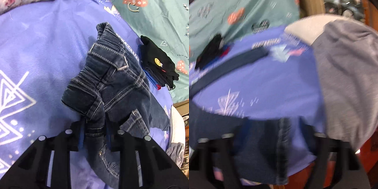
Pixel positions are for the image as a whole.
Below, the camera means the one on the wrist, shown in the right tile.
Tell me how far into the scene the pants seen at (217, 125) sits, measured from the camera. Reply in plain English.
Close to 7.6 in.
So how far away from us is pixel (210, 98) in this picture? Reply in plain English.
10.6 in.
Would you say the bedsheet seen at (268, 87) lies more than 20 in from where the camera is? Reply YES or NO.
NO
